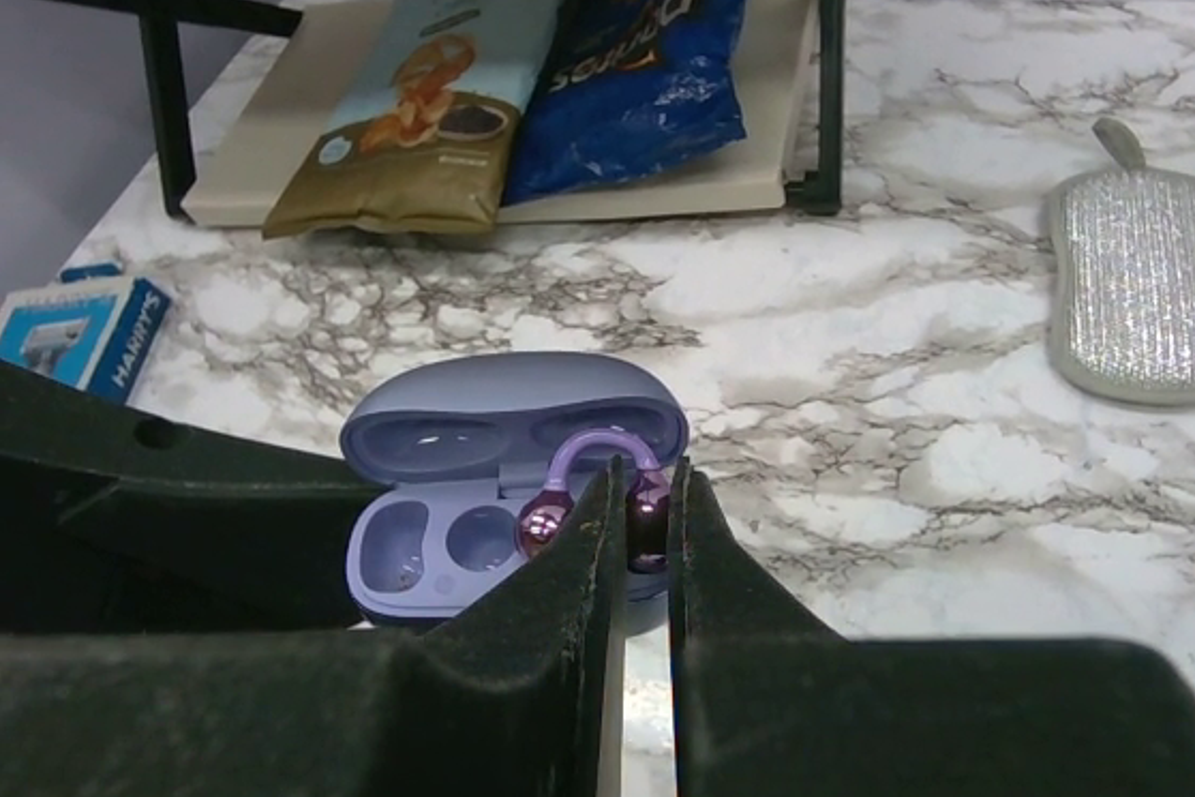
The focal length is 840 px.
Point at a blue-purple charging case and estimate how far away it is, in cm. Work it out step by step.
Position in the image: (461, 433)
Edge pixels: (350, 548), (618, 359)
Size in pixels = sqrt((618 - 350)^2 + (548 - 359)^2) = 328 px
Actual size: about 6.0 cm
Depth = focal length * actual size / size in pixels = 840 * 6.0 / 328 = 15.4 cm
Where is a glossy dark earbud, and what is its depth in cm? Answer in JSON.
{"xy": [547, 508], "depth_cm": 14.6}
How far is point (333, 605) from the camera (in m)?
0.188
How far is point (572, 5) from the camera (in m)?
0.597
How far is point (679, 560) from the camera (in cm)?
10.3
